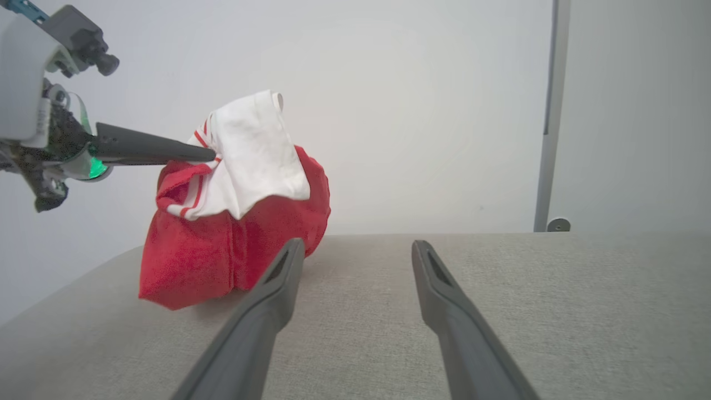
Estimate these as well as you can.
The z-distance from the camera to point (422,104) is 517 mm.
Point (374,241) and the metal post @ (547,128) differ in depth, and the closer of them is point (374,241).
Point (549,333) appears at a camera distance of 219 mm.
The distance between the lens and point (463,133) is 519 mm.
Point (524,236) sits 358 mm from the camera.
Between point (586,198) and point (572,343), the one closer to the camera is point (572,343).
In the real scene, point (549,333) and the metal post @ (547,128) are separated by 402 mm, point to point.
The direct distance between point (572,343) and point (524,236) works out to 170 mm.
